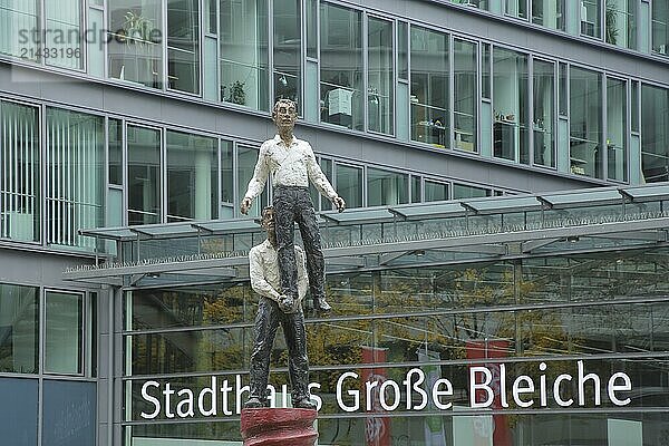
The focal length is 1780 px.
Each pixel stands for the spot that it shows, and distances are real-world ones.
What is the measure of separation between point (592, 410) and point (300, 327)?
11.0m

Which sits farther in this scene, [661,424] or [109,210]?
[109,210]

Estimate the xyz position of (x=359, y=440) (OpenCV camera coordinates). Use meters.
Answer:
(0.45, 3.89, 31.77)

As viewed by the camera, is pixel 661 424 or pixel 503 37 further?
pixel 503 37

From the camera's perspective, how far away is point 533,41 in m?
42.1

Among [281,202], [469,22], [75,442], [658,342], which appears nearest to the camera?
[281,202]

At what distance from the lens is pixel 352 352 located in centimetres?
3209

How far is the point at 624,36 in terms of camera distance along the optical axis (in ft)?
144

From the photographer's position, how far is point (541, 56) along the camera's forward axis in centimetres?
4212

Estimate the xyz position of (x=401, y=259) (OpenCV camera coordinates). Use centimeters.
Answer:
(120, 64, 3169)

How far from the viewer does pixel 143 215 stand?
35375 mm

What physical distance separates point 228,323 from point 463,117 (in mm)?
9669

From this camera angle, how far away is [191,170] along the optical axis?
3619 centimetres

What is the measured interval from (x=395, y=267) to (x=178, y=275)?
4625 millimetres

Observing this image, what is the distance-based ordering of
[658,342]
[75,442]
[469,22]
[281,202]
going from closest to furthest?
1. [281,202]
2. [658,342]
3. [75,442]
4. [469,22]

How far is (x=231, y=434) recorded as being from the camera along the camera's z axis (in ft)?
108

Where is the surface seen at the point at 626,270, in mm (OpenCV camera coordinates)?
(4799, 780, 29328)

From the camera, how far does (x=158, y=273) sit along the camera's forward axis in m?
34.0

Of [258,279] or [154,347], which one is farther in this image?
[154,347]

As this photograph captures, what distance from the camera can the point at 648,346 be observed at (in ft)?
94.8

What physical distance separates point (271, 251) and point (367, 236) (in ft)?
42.4

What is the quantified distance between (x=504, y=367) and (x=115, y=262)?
8.41 metres

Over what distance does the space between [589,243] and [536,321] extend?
5.31 feet
